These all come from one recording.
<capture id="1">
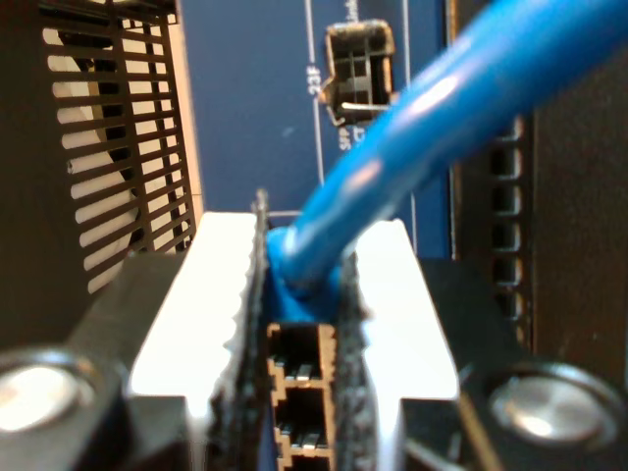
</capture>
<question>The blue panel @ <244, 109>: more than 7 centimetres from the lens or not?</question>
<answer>yes</answer>
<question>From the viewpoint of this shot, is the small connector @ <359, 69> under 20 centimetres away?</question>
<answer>yes</answer>
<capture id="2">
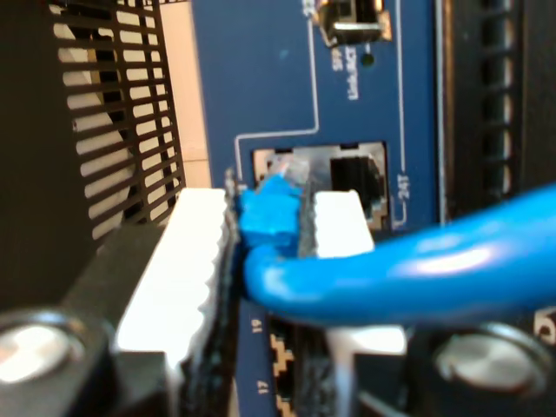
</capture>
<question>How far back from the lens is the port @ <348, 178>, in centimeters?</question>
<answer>10.2 centimetres</answer>
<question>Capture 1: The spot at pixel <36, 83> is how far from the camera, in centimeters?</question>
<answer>30.7 centimetres</answer>
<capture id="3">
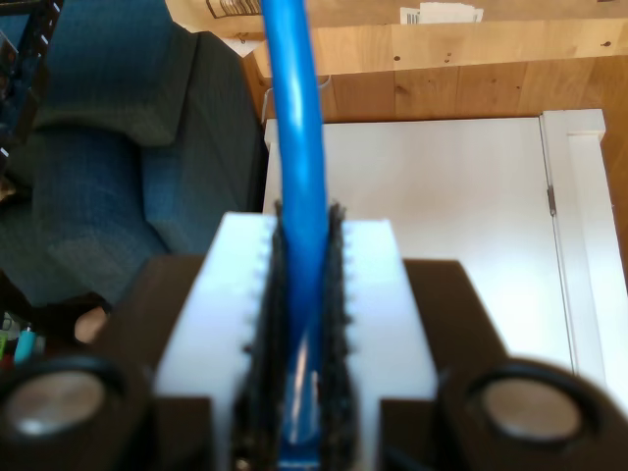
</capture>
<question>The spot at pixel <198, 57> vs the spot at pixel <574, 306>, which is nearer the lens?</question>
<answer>the spot at pixel <198, 57></answer>
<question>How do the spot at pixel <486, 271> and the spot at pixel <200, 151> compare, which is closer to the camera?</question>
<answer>the spot at pixel <200, 151></answer>
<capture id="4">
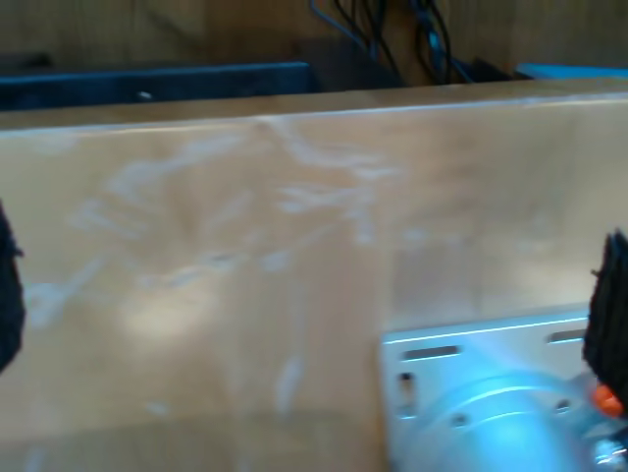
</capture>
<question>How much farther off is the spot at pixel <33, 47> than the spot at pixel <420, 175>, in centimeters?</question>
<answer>74.8 centimetres</answer>
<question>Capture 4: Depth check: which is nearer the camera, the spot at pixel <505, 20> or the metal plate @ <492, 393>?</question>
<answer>the metal plate @ <492, 393></answer>
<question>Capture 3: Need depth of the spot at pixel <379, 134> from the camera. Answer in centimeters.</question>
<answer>216.1 centimetres</answer>
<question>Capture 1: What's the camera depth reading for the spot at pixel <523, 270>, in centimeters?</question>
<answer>9.2 centimetres</answer>
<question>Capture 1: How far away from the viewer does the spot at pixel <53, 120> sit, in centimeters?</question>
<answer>32.1 centimetres</answer>
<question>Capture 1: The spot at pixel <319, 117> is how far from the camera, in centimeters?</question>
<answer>10.2 centimetres</answer>
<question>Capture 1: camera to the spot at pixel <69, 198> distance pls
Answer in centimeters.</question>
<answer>33.4 centimetres</answer>
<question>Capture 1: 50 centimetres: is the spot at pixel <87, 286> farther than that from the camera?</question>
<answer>no</answer>
